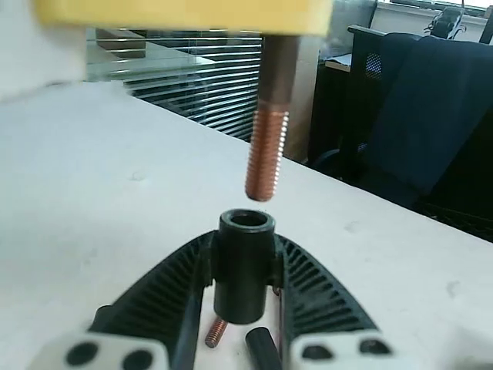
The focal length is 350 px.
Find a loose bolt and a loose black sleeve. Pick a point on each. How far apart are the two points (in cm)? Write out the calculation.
Loose bolt: at (216, 331), depth ≈ 24.7 cm
Loose black sleeve: at (262, 338), depth ≈ 23.7 cm
Gap across the image ≈ 3.2 cm
Depth gap = 24.7 - 23.7 = 1.0 cm
Total distance = √(gap across the image² + depth gap²) = √(3.2² + 1.0²) = 3.4 cm
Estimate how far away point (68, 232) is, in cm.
31.1
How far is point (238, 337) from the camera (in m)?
0.250
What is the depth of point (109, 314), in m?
0.087
